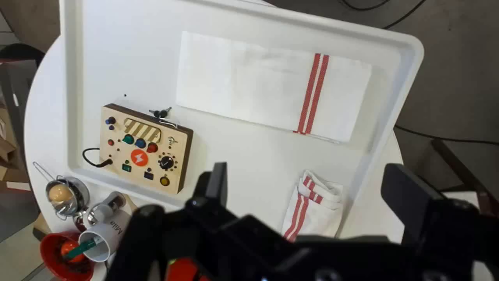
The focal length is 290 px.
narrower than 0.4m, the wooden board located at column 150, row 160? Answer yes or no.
Yes
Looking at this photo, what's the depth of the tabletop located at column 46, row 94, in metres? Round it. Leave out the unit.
0.65
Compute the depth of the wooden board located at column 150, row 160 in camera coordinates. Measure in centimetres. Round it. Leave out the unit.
60
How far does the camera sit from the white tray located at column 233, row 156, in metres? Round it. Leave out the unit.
0.59
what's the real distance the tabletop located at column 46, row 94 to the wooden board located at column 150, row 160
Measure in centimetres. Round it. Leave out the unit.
30
